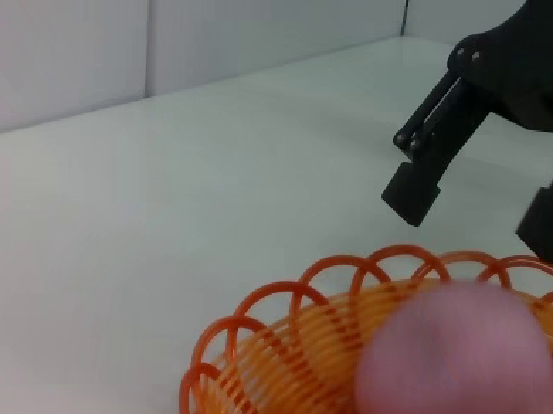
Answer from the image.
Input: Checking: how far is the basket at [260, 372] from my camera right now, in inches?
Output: 11 inches.
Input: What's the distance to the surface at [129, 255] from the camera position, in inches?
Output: 15 inches.
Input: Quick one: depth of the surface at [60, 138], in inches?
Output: 20 inches.
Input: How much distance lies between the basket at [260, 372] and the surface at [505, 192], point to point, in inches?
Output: 11 inches.
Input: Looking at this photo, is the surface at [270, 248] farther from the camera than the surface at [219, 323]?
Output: Yes.
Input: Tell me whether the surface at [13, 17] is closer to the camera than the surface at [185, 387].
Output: No.
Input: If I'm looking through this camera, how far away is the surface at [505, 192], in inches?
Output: 20 inches.
